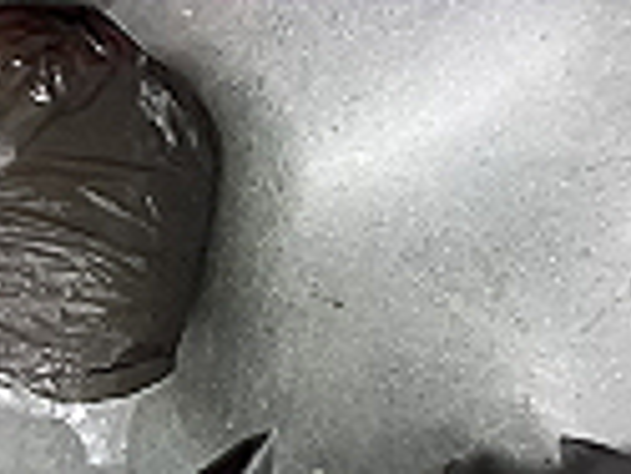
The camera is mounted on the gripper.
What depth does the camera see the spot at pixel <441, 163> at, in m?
0.384 meters.
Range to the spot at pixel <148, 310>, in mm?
That's 406 millimeters.
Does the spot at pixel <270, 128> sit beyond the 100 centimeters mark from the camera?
No
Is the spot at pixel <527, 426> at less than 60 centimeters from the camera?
Yes
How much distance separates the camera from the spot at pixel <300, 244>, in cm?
Around 45.8 centimeters.
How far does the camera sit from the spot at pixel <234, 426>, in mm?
Looks like 503 millimeters.
